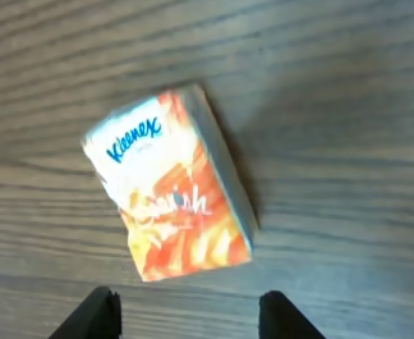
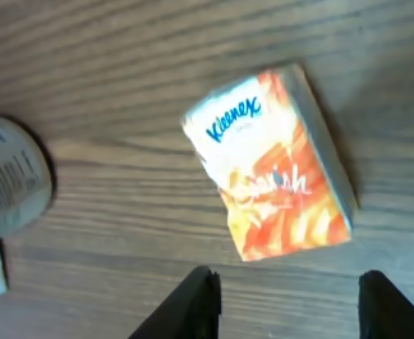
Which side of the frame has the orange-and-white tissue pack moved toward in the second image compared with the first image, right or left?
right
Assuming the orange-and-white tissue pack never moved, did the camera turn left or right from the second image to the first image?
right
